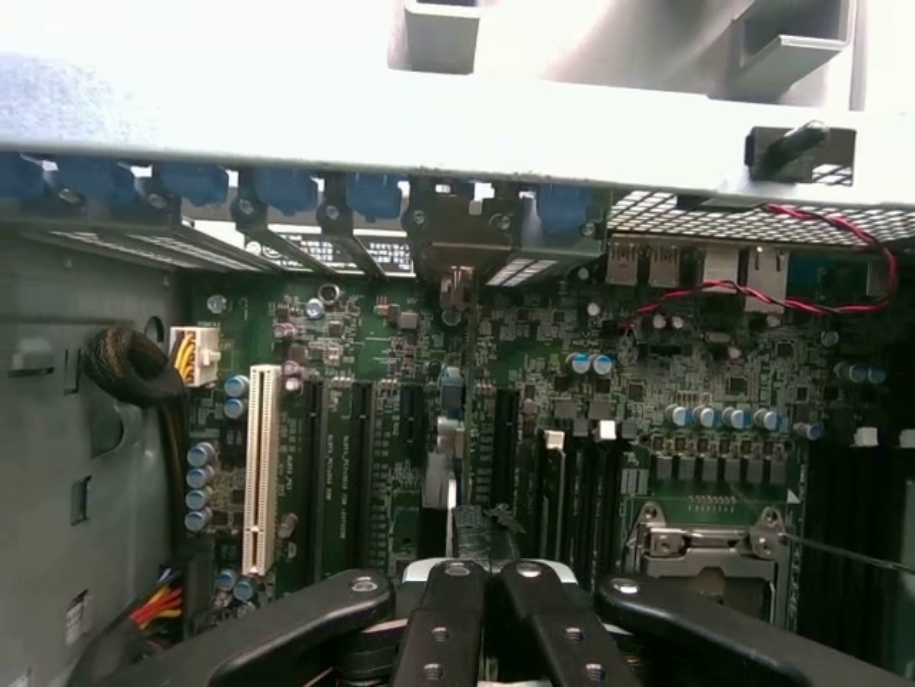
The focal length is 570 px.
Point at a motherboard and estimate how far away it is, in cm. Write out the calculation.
Location: (615, 435)
Edge pixels: (191, 441), (808, 449)
Apparent span = √((808 - 191)² + (449 - 441)²) = 617 px
Physical span ≈ 27.3 cm
Depth = focal length × physical span / apparent span = 570 × 27.3 / 617 = 25.2 cm
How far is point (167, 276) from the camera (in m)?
0.229
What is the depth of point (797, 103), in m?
0.264
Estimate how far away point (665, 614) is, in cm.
9.3
